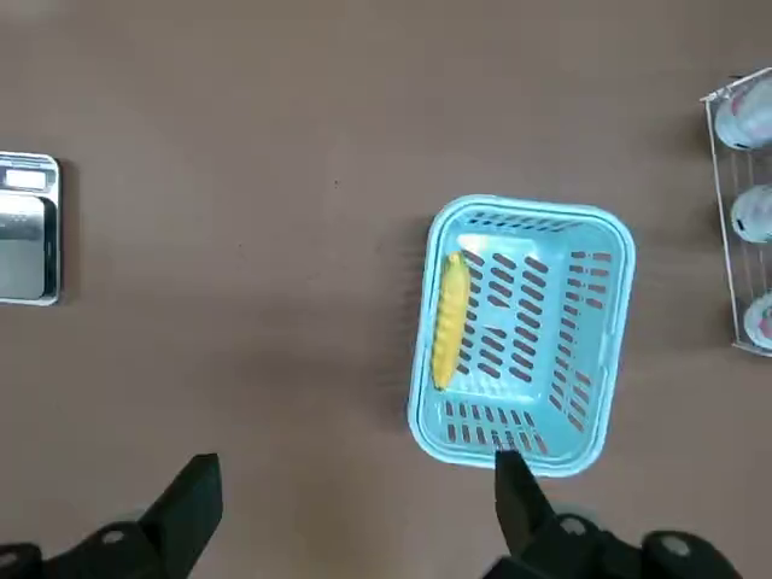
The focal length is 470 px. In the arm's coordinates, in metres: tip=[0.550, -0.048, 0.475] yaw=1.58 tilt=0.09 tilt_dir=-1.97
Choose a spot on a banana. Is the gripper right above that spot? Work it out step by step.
Banana: at (451, 322)
Where the gripper would land: (413, 304)
Gap right in the picture ≈ 0.049 m
Gap up in the picture ≈ -0.017 m
Picture right, in the arm's axes = (cos(yaw), sin(yaw)) = (cos(1.58), sin(1.58)) = (-0.009, 1.000)
Picture up, in the arm's axes = (-sin(yaw), cos(yaw)) = (-1.000, -0.009)
Move = gap right × picture right + gap up × picture up = 0.049 × (-0.009, 1.000) + (-0.017) × (-1.000, -0.009) = (0.017, 0.049) m
New position = tip + move = (0.550, -0.048) + (0.017, 0.049) = (0.567, 0.001) m
Distance to move = √(0.017² + 0.049²) = 0.052 m
Lined up (within 0.02 m)? 0.052 ≥ 0.02, so no
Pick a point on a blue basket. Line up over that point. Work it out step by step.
Blue basket: at (612, 327)
Where the gripper would land: (413, 304)
Gap right in the picture ≈ 0.202 m
Gap up in the picture ≈ -0.008 m
Picture right, in the arm's axes = (cos(yaw), sin(yaw)) = (cos(1.58), sin(1.58)) = (-0.009, 1.000)
Picture up, in the arm's axes = (-sin(yaw), cos(yaw)) = (-1.000, -0.009)
Move = gap right × picture right + gap up × picture up = 0.202 × (-0.009, 1.000) + (-0.008) × (-1.000, -0.009) = (0.006, 0.202) m
New position = tip + move = (0.550, -0.048) + (0.006, 0.202) = (0.556, 0.154) m
Distance to move = √(0.006² + 0.202²) = 0.202 m
Lined up to begin with (within 0.02 m)? 0.202 ≥ 0.02, so no
